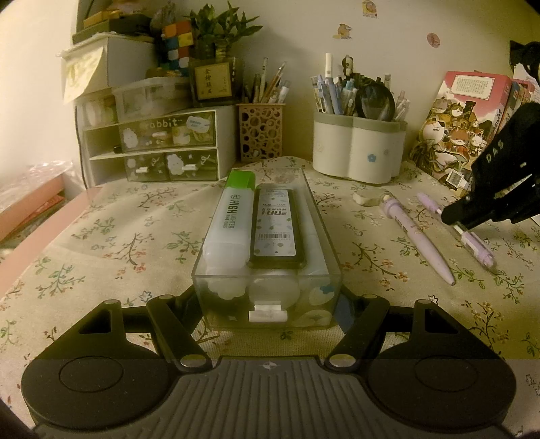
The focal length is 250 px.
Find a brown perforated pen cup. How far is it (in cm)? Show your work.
Pixel: (261, 121)
Edge pixels: (239, 133), (282, 133)
Apparent size = 282 − 239 = 43 px
Real size ≈ 6.8 cm
Depth = focal length × real size / apparent size = 250 × 6.8 / 43 = 39.5 cm
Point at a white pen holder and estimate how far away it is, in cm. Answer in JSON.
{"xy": [357, 148], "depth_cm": 30.2}
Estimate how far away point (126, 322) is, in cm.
7.9
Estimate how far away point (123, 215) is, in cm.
24.2
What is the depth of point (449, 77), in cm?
31.6
